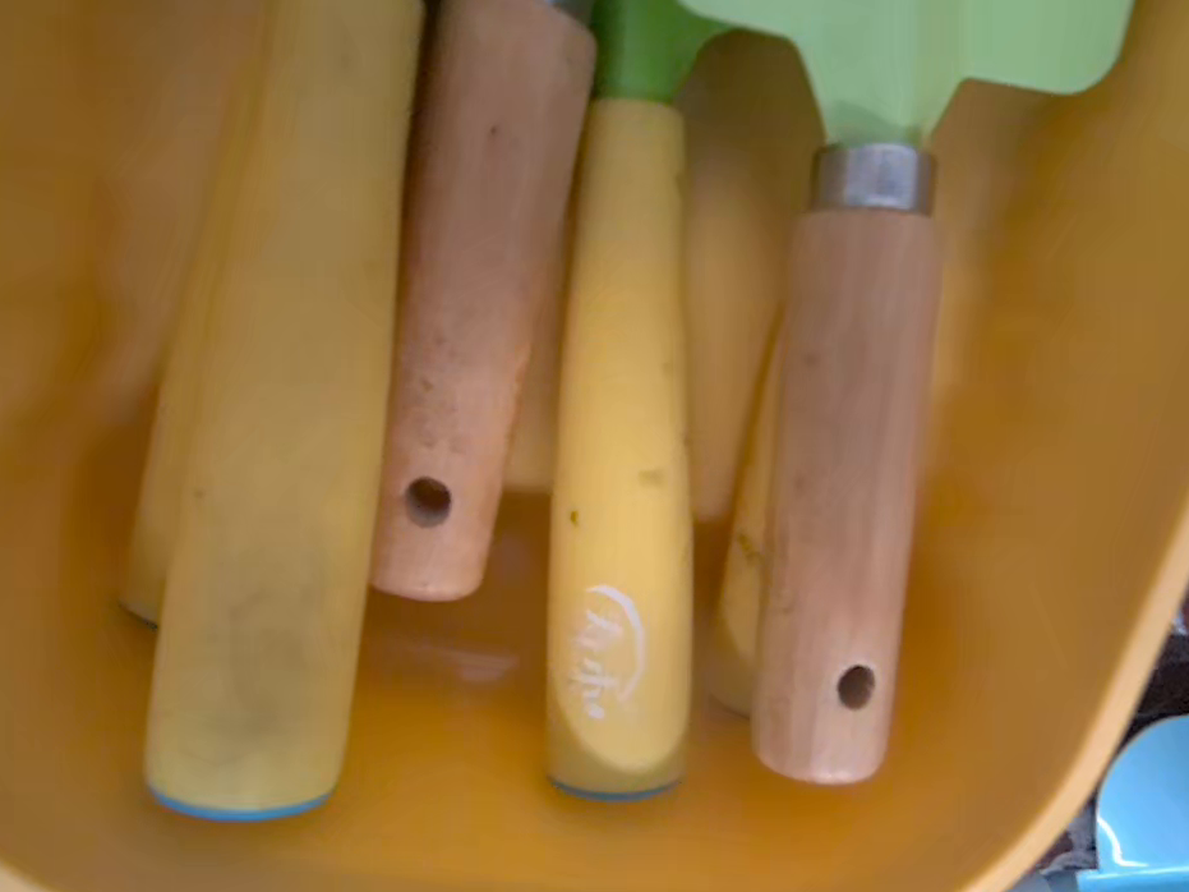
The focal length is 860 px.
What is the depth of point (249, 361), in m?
0.102
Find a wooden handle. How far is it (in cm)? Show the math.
Location: (866, 254)
Edge pixels: (773, 487), (915, 503)
Span in the image = sqrt((915 - 773)^2 + (503 - 487)^2) = 143 px
Actual span: about 2.2 cm
Depth = focal length * actual span / span in the image = 860 * 2.2 / 143 = 13.2 cm
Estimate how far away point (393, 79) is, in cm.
10.7
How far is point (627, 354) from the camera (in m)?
0.130
